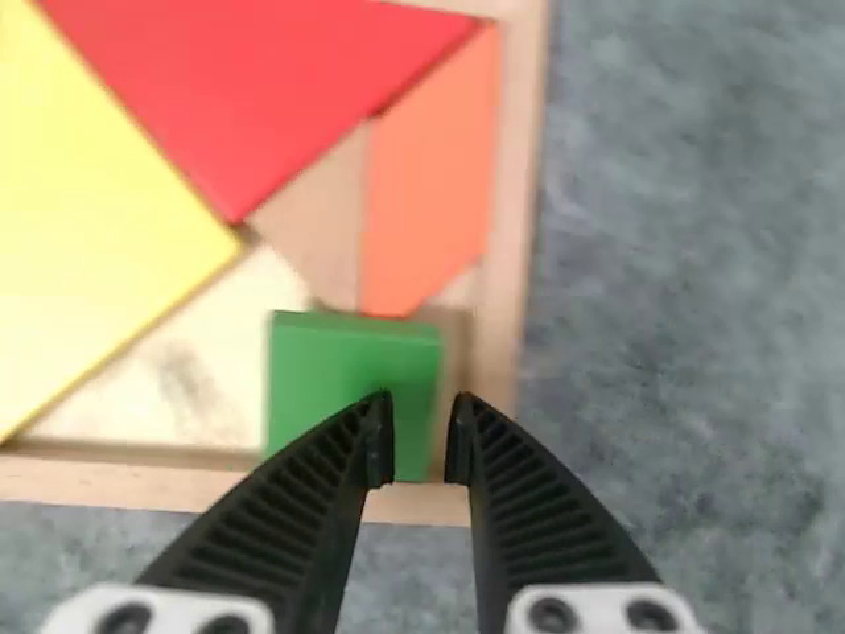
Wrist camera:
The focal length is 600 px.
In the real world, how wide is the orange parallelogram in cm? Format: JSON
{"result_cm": 2.9}
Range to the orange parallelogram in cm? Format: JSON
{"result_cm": 13.7}
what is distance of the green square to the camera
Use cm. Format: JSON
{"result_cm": 13.2}
